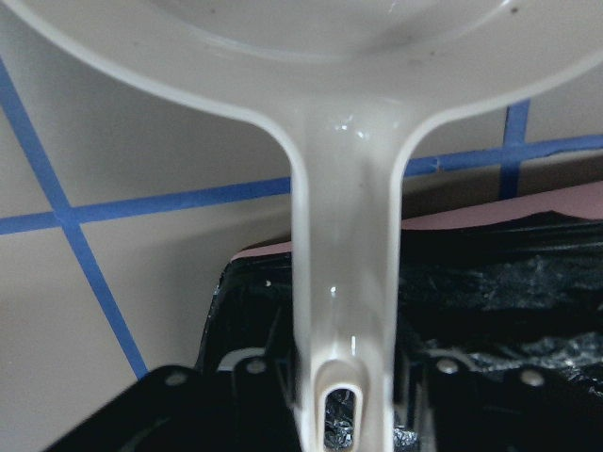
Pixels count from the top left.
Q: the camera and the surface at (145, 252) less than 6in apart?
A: no
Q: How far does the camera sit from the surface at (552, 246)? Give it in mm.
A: I'd say 187mm.
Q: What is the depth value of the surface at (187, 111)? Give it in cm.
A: Roughly 20.6cm from the viewpoint.
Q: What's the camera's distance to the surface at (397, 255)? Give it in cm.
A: 13.5cm from the camera.
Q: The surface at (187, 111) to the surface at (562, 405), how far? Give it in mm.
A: roughly 184mm
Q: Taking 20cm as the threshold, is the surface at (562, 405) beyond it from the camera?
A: no
